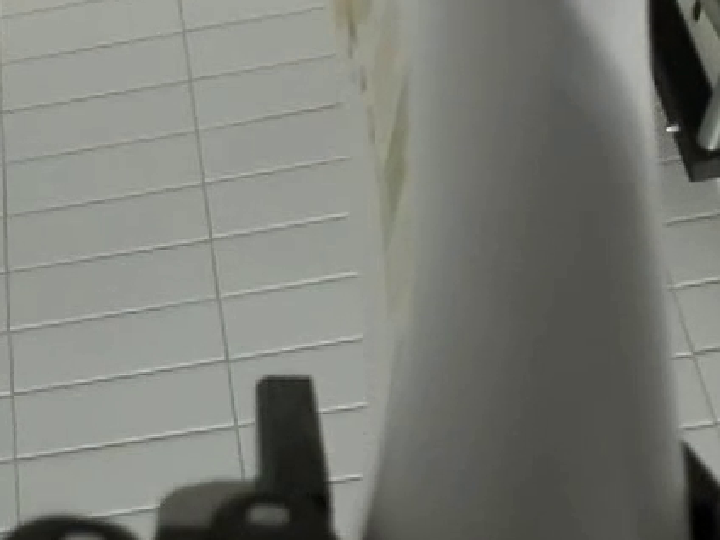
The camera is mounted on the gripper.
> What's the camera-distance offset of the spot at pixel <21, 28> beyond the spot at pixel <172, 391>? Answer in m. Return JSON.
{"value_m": 0.30}
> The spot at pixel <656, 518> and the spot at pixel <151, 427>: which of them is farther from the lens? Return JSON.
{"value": "spot at pixel <151, 427>"}
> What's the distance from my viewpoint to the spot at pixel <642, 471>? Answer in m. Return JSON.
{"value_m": 0.13}
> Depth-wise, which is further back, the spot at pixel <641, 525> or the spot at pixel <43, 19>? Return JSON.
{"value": "spot at pixel <43, 19>"}
